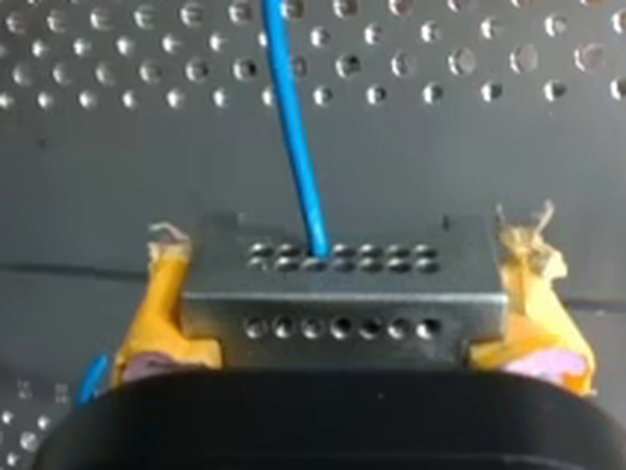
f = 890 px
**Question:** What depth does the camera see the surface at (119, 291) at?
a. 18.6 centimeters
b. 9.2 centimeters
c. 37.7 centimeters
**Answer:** c

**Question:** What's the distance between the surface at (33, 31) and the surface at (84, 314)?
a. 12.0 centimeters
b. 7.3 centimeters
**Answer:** a

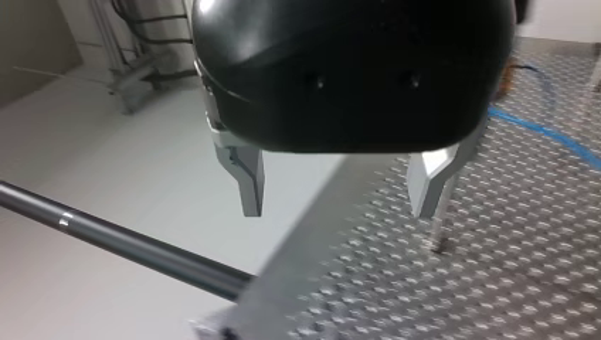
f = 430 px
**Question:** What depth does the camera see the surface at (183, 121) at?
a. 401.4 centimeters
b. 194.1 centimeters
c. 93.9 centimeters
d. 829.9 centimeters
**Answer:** b

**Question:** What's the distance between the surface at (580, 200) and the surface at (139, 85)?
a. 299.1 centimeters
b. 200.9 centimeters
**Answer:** b

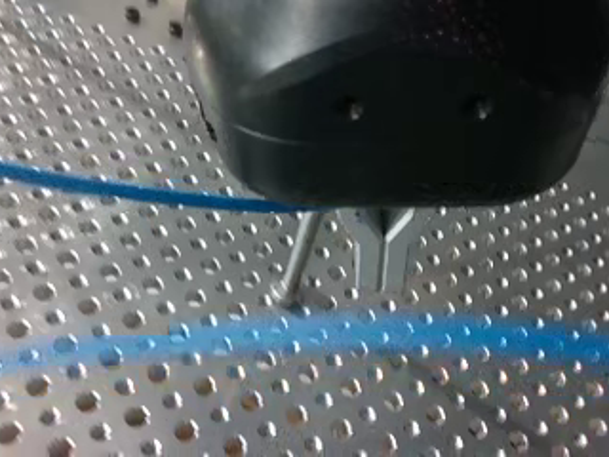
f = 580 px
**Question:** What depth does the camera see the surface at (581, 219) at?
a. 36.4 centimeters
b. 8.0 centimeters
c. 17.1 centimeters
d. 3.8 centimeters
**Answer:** a

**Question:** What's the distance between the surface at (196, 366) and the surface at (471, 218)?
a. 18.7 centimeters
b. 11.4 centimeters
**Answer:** a

